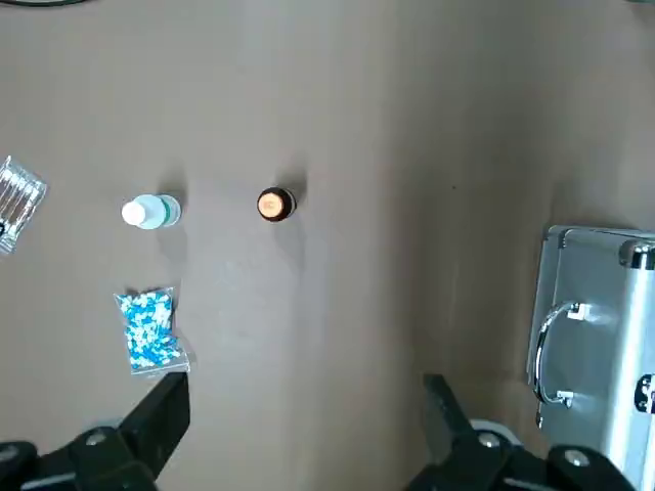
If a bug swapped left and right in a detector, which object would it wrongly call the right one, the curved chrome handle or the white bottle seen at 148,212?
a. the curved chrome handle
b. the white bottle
b
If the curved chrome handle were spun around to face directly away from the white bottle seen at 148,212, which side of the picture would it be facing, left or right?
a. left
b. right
b
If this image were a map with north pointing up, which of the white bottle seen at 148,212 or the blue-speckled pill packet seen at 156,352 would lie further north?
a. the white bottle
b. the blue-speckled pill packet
a
